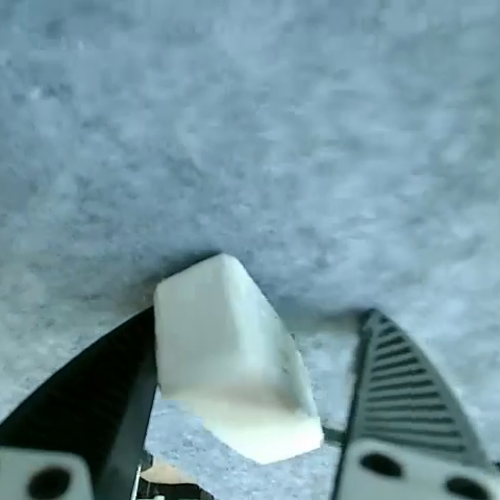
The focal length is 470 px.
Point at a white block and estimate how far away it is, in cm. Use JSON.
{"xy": [230, 364], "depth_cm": 8.9}
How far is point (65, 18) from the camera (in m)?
0.072
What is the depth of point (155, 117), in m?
0.083
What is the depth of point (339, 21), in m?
0.069
